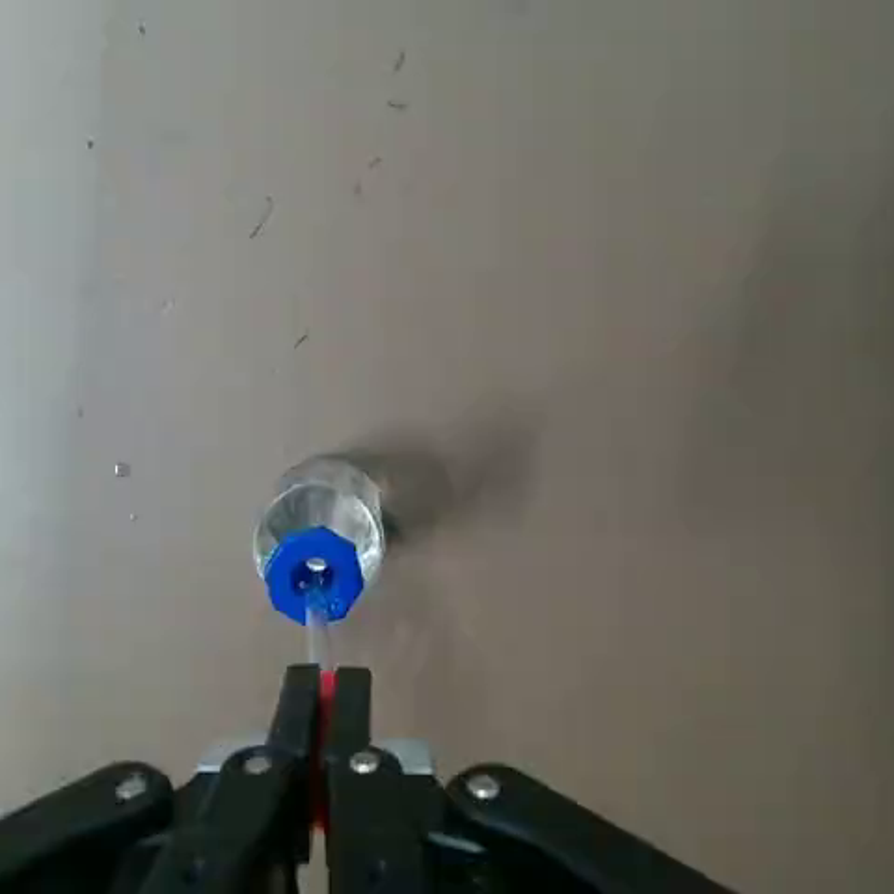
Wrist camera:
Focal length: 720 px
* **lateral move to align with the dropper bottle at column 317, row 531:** 11 millimeters to the left
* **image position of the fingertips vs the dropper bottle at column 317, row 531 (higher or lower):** lower
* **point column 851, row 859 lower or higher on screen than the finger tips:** lower
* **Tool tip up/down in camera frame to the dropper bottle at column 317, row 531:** up
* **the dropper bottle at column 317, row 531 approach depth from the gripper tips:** 110 millimeters
